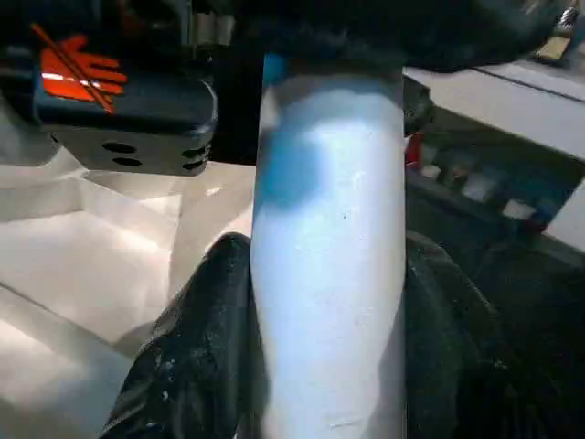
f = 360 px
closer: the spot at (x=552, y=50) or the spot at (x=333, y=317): spot at (x=333, y=317)
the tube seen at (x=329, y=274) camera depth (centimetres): 8.2
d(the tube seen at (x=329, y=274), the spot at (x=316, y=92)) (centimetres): 4.5
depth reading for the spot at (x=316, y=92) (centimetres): 9.0
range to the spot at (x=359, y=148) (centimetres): 8.8
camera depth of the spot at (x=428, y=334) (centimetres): 7.5
